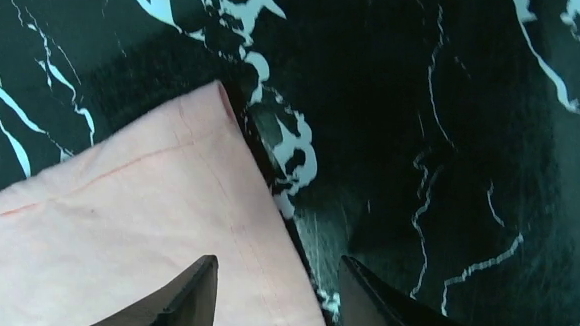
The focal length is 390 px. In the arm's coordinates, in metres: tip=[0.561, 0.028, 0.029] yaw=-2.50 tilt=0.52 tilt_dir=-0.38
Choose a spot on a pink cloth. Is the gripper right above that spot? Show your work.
Pink cloth: pixel (100, 229)
Where the gripper would land: (287, 244)
Offset right in the image ≈ -0.092 m
Offset up in the image ≈ -0.004 m
Image right, in the arm's axes = (cos(yaw), sin(yaw)) = (cos(-2.50), sin(-2.50)) = (-0.801, -0.598)
Image up, in the arm's axes = (-sin(yaw), cos(yaw)) = (0.598, -0.801)
Move = offset right × image right + offset up × image up = -0.092 × (-0.801, -0.598) + (-0.004) × (0.598, -0.801) = (0.071, 0.058) m
New position = tip + move = (0.561, 0.028) + (0.071, 0.058) = (0.632, 0.086) m
Distance to move = √(0.071² + 0.058²) = 0.092 m
Lined up (within 0.02 m)? 0.092 ≥ 0.02, so no
